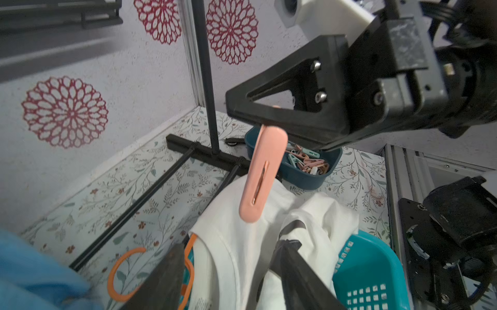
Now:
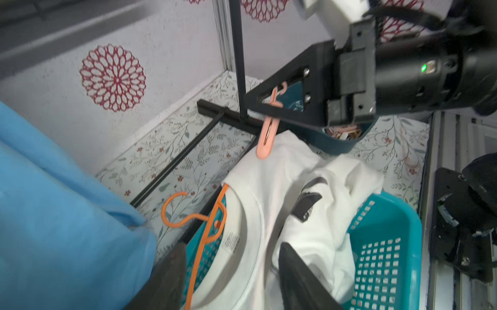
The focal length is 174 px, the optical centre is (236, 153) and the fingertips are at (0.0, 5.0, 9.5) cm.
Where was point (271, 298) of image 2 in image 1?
out of view
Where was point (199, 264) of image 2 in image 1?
out of view
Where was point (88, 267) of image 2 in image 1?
out of view
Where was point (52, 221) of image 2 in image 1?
out of view
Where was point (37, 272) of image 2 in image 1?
out of view
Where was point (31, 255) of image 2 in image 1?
out of view
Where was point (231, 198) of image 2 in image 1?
[200, 252]
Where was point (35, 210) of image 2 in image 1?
out of view
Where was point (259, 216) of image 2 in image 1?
[234, 274]
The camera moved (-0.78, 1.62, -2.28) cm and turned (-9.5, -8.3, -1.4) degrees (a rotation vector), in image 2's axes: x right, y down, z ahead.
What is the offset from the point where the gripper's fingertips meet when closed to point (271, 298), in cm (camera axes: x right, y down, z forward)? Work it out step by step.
Match in image 1: out of view, so can't triangulate
Estimated depth ≈ 19.4 cm
Right of the camera ≈ 4.0 cm
Down from the camera ≈ 15.2 cm
Offset = (right, down, depth) - fingertips = (4.0, 15.2, 19.4) - (0.0, 5.0, 9.5) = (4.0, 10.2, 9.9) cm
Would the fingertips close on that exact spot? no
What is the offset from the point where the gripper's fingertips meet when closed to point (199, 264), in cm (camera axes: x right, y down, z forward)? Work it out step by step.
Match in image 1: out of view, so can't triangulate
Estimated depth ≈ 25.3 cm
Right of the camera ≈ -5.4 cm
Down from the camera ≈ 15.1 cm
Offset = (right, down, depth) - fingertips = (-5.4, 15.1, 25.3) - (0.0, 5.0, 9.5) = (-5.4, 10.1, 15.8) cm
Would the fingertips close on that exact spot? no
